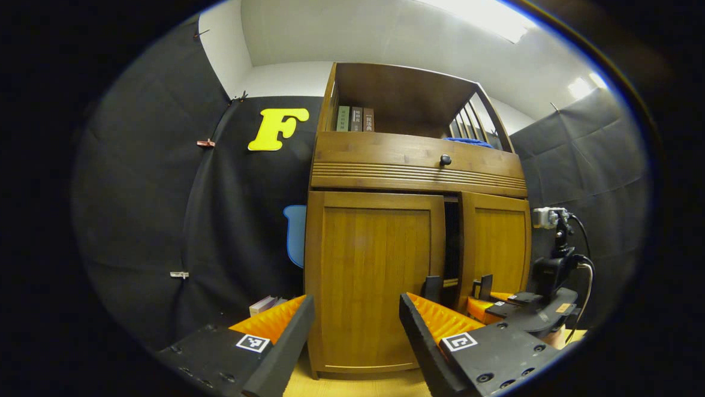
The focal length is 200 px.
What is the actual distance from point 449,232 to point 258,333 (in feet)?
1.284

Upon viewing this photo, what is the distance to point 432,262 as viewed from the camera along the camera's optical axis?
0.333 metres

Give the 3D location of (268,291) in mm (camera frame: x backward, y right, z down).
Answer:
(-647, -346, 430)

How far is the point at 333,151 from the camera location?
39.5cm

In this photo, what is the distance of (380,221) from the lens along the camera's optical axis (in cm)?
35.6

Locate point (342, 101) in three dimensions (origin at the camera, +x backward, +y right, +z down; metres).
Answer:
(-0.765, -0.048, -0.501)

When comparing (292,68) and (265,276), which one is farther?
(292,68)

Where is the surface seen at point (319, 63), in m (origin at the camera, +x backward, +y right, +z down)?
(-1.404, -0.319, -1.495)

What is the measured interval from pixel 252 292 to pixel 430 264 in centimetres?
71.5

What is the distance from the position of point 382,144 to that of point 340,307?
1.290 ft

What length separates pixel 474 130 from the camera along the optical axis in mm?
623

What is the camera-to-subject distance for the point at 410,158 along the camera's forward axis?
0.392 meters

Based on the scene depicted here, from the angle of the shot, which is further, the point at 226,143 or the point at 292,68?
the point at 292,68

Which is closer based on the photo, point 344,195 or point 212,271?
point 344,195

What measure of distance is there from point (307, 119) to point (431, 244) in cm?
91.0

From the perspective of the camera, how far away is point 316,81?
4.015ft

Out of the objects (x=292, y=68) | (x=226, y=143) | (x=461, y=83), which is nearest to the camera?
(x=461, y=83)

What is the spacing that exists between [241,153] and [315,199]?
26.61 inches

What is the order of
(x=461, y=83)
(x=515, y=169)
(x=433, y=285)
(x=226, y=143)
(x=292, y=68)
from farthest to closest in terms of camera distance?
(x=292, y=68) > (x=226, y=143) > (x=461, y=83) > (x=515, y=169) > (x=433, y=285)

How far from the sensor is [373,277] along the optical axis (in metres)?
0.330

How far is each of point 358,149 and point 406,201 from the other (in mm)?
160

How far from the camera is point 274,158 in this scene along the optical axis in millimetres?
814

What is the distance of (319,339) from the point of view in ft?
0.953
